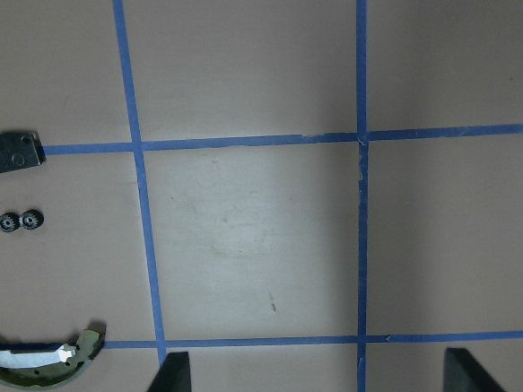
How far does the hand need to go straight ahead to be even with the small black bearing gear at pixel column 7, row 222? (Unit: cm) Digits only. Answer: 30.3
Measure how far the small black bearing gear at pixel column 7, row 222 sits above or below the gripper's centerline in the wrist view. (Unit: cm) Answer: 0.9 up
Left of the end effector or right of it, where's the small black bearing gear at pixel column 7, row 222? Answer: left
